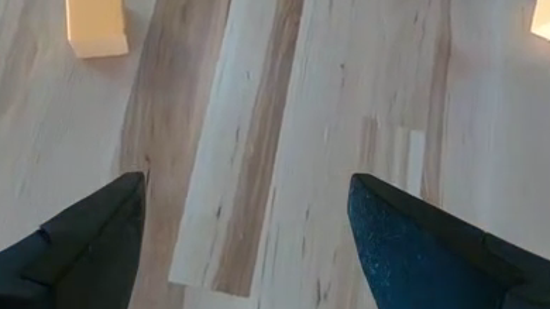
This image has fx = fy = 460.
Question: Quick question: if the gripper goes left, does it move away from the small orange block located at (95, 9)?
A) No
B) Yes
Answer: A

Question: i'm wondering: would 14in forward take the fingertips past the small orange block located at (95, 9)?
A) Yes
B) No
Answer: A

